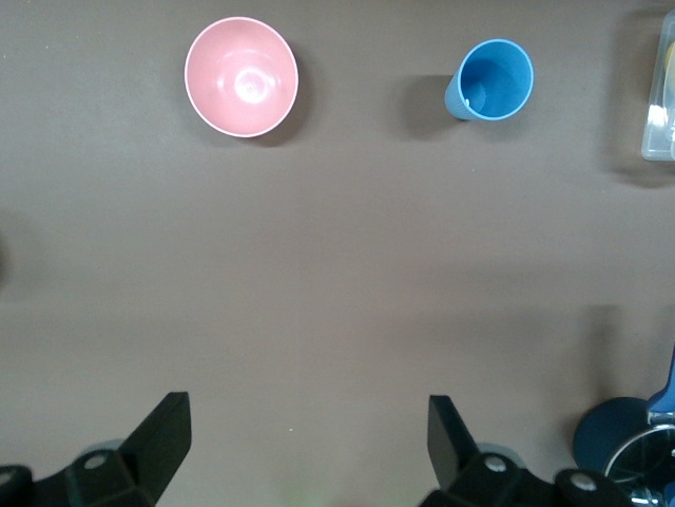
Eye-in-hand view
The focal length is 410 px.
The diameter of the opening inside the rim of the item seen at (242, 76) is 12.7 centimeters.
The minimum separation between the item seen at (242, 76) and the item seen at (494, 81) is 17.9 centimeters.
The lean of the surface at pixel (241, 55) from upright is 64 degrees.
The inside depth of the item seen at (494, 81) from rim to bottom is 10.1 centimeters.
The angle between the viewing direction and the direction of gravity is 11 degrees.
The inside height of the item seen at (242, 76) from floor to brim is 4.0 centimeters.
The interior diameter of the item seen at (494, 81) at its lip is 7.7 centimeters.
